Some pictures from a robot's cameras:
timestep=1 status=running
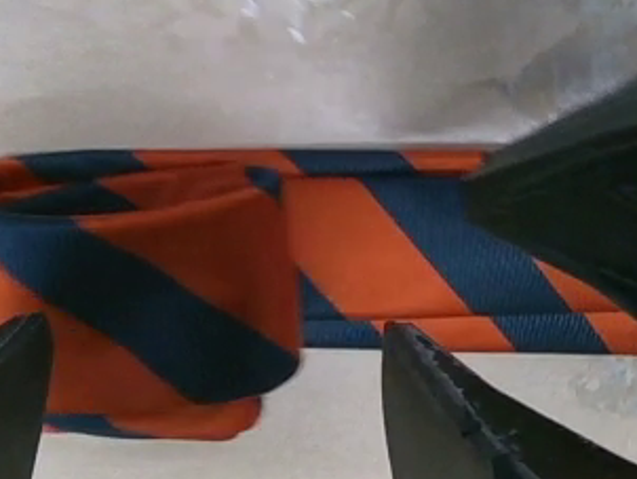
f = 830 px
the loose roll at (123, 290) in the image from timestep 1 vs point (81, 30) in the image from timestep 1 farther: Point (81, 30) in the image from timestep 1
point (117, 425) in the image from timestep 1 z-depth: 0.165m
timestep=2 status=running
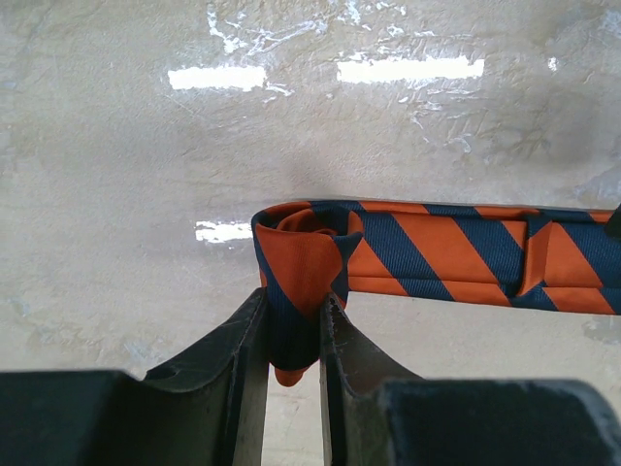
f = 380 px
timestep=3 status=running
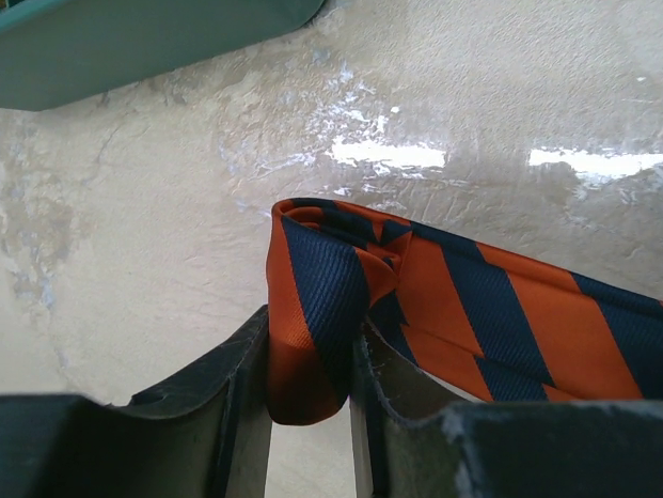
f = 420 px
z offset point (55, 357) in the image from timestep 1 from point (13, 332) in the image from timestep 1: 0.024m
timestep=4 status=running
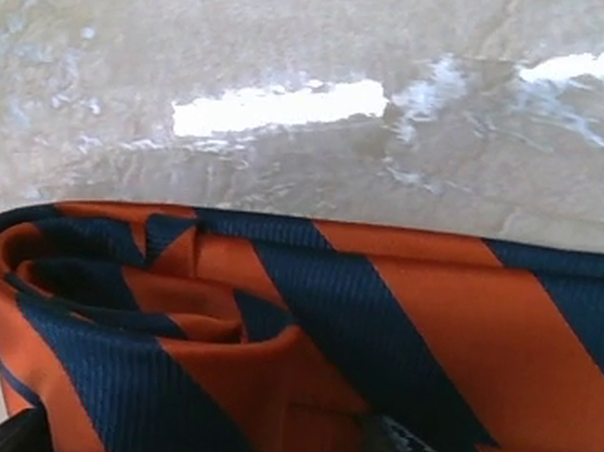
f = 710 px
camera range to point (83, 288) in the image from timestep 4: 0.145m
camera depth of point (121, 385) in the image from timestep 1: 0.159m
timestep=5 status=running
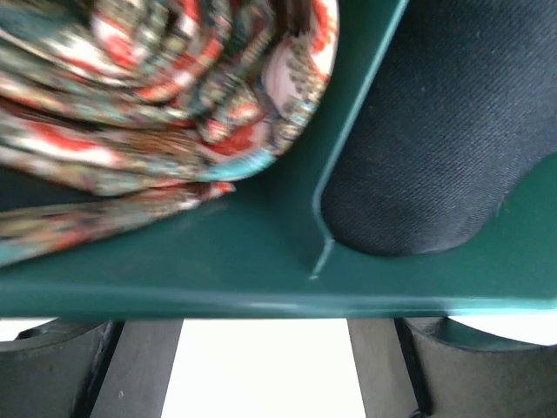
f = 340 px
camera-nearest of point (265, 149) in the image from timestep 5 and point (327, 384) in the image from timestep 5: Point (265, 149) in the image from timestep 5
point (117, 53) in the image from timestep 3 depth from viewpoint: 0.177m
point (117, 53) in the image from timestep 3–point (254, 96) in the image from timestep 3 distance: 0.059m
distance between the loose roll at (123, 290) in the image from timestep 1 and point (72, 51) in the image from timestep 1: 0.060m
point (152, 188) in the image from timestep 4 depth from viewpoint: 0.164m
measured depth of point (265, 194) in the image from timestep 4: 0.156m
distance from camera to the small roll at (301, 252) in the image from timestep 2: 0.120m
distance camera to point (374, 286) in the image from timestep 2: 0.207m
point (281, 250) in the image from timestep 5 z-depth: 0.080m
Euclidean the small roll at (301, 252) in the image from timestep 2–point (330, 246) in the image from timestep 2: 0.010m
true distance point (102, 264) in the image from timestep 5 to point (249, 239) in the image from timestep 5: 0.031m
